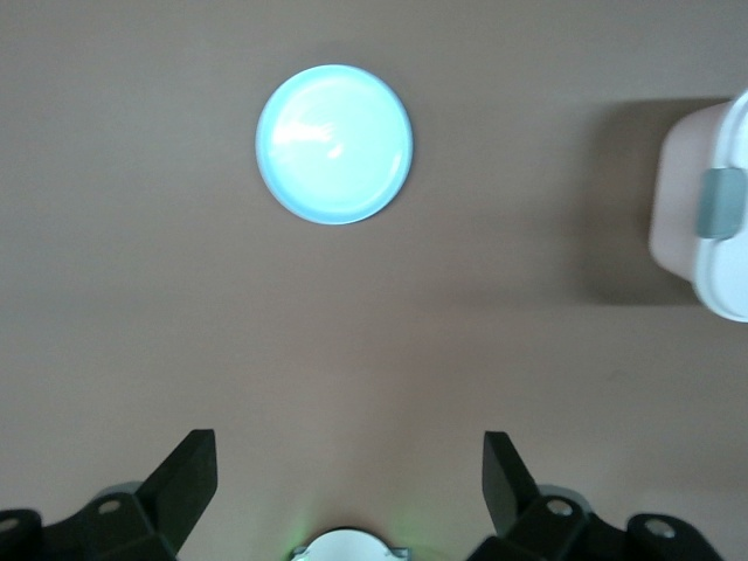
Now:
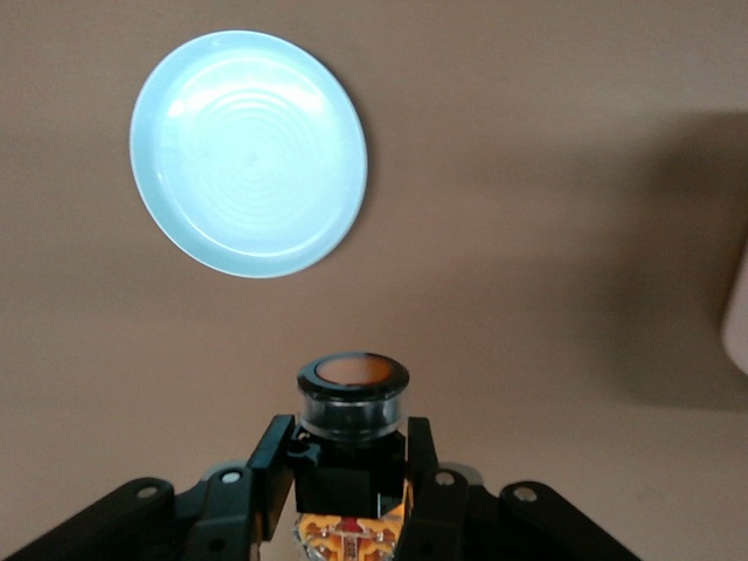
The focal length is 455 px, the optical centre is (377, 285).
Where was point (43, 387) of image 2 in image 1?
[179, 322]
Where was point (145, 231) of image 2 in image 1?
[259, 201]
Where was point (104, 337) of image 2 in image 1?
[226, 279]
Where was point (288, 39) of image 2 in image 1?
[356, 70]
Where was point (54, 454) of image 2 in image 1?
[182, 376]
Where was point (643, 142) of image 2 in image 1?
[582, 121]
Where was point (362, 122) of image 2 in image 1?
[404, 119]
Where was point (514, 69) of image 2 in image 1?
[498, 81]
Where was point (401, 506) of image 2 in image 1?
moved
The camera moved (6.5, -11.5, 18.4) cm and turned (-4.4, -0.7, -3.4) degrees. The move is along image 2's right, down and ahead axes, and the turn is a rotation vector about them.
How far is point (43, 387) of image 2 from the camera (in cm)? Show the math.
Same point in image 1: (179, 322)
Lens distortion: small
With the camera's turn undone = (179, 322) rotated by (4.4, 0.7, 3.4) degrees = (185, 275)
Disparity in x = 185 - 43 = 142 px
Pixels from centre = 185 - 377 = -192 px
Depth = (focal length * move right - pixels from centre * move ahead) / disparity = (455 * 6.5 - (-192) * 18.4) / 142 = (2957.5 - (-3532.8)) / 142 = 6490.3 / 142 = 45.7 cm
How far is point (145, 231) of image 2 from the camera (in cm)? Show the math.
Same point in image 1: (259, 201)
Lens distortion: small
With the camera's turn undone = (259, 201) rotated by (4.4, 0.7, 3.4) degrees = (269, 158)
Disparity in x = 269 - 145 = 124 px
Pixels from centre = 269 - 377 = -108 px
Depth = (focal length * move right - pixels from centre * move ahead) / disparity = (455 * 6.5 - (-108) * 18.4) / 124 = (2957.5 - (-1987.2)) / 124 = 4944.7 / 124 = 39.9 cm
